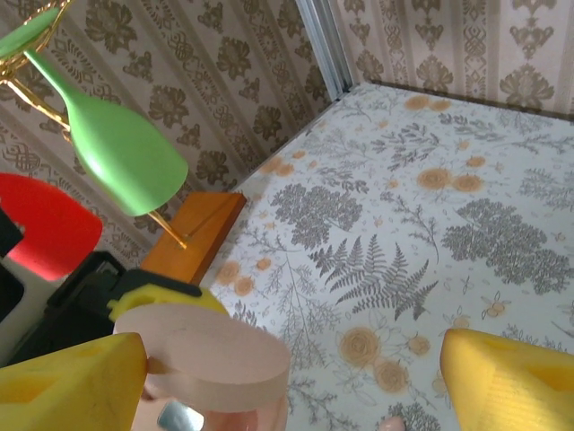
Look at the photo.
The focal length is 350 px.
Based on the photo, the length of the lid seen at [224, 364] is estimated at 5.7 cm.
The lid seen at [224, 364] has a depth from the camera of 10.4 cm.
